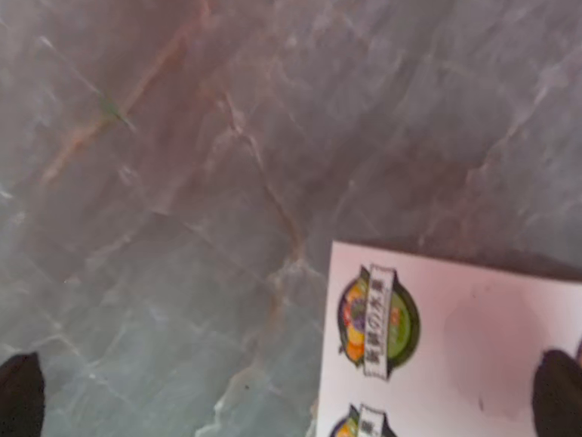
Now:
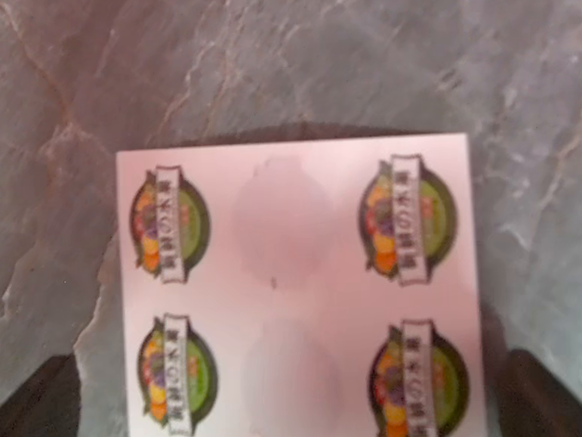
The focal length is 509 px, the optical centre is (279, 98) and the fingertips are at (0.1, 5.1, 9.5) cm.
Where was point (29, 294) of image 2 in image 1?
[241, 410]
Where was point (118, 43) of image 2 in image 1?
[356, 194]
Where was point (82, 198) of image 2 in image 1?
[304, 331]
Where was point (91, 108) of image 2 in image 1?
[322, 249]
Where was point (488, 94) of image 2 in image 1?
out of view
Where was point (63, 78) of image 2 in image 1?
[298, 215]
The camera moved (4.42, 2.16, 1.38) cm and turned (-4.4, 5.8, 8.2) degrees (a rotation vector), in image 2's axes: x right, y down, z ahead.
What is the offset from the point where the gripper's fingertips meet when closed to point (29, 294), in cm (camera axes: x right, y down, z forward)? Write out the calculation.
Same point in image 1: (241, 410)
Lens distortion: small
With the camera's turn undone = (241, 410) rotated by (4.4, -5.8, -8.2) degrees = (232, 367)
Disparity in x = 232 - 29 = 203 px
Pixels from centre = 232 - 279 = -47 px
Depth = (focal length * move right - pixels from centre * move ahead) / disparity = (509 * 4.42 - (-47) * 1.38) / 203 = (2249.78 - (-64.86)) / 203 = 2314.64 / 203 = 11.4 cm
Right of the camera ~ -5.6 cm
Down from the camera ~ 4.1 cm
Offset = (right, down, depth) - fingertips = (-5.6, 4.1, 11.4) - (0.1, 5.1, 9.5) = (-5.7, -1.0, 1.9) cm
Between the fingers? no
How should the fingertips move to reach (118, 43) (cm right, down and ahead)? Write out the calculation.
Same point in image 1: (356, 194)
Lens distortion: small
With the camera's turn undone = (356, 194) rotated by (4.4, -5.8, -8.2) degrees = (313, 145)
Disparity in x = 313 - 118 = 195 px
Pixels from centre = 313 - 279 = 34 px
Depth = (focal length * move right - pixels from centre * move ahead) / disparity = (509 * 4.42 - 34 * 1.38) / 195 = (2249.78 - 46.92) / 195 = 2202.86 / 195 = 11.3 cm
Right of the camera = (x - centre x) * depth / focal length = (118 - 279) * 11.3 / 509 = -3.6 cm
Down from the camera = (y - centre y) * depth / focal length = (43 - 98) * 11.3 / 509 = -1.2 cm
Offset = (right, down, depth) - fingertips = (-3.6, -1.2, 11.3) - (0.1, 5.1, 9.5) = (-3.7, -6.3, 1.8) cm
Between the fingers? no
